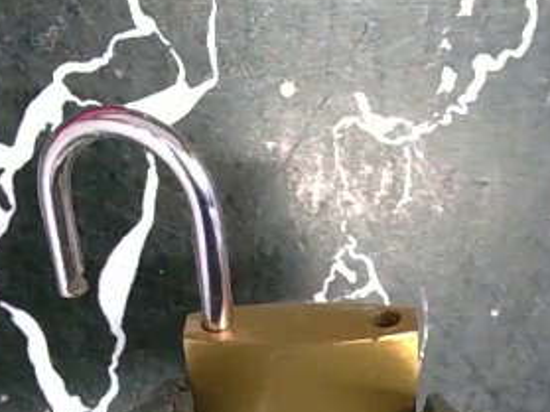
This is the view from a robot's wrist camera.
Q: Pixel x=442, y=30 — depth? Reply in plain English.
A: Depth: 6.5 inches.
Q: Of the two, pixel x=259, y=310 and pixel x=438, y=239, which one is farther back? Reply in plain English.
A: It would be pixel x=438, y=239.
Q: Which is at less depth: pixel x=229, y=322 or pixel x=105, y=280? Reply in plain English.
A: That's pixel x=229, y=322.
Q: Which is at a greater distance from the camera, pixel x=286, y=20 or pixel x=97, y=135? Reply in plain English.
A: Pixel x=286, y=20 is further.
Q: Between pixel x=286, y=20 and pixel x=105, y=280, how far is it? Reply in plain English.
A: It's about 2.3 inches.
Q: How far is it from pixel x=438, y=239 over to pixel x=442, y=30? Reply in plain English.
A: Close to 1.7 inches.
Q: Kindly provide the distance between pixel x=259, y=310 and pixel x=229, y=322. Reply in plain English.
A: Roughly 0.3 inches in a straight line.
